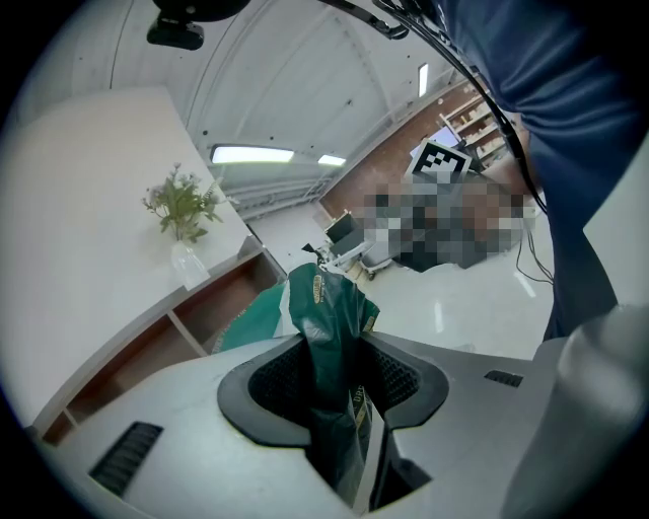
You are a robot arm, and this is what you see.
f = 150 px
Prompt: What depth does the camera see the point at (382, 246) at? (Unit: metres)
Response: Maybe 0.208 metres.

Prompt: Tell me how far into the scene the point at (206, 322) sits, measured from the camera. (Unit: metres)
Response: About 0.327 metres.

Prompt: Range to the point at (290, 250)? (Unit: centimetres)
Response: 413.4 centimetres or so.

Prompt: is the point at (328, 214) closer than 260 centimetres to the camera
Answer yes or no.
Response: no

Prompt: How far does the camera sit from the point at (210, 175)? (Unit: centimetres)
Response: 50.1 centimetres from the camera.

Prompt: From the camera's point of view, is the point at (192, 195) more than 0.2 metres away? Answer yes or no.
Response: yes

